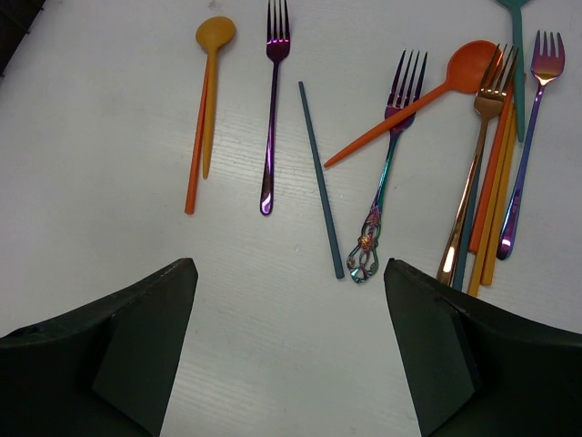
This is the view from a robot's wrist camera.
<question>Getting the iridescent fork at (365, 268) to the orange spoon at (469, 61) means moving it which way on screen, right or left?</question>
<answer>right</answer>
<question>With the gripper not moving, is it right or left that the teal spoon at (520, 81) must go in the image to align with it?</question>
<answer>left</answer>
<question>In this image, should the gripper shift left or right to widen the gap between itself and the purple fork at (277, 38)?</question>
<answer>right</answer>
<question>If the robot picked up the teal spoon at (520, 81) and carried it over to the iridescent fork at (365, 268), would it move up or down in the image?</question>
<answer>down</answer>
